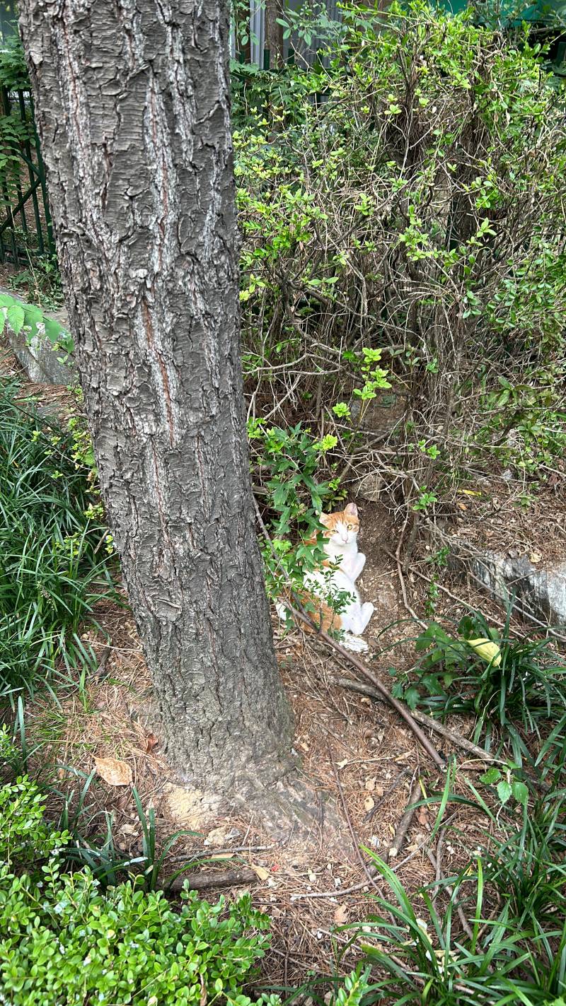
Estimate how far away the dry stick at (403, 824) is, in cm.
227.9
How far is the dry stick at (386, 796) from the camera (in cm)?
240.4
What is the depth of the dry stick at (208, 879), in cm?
204.7
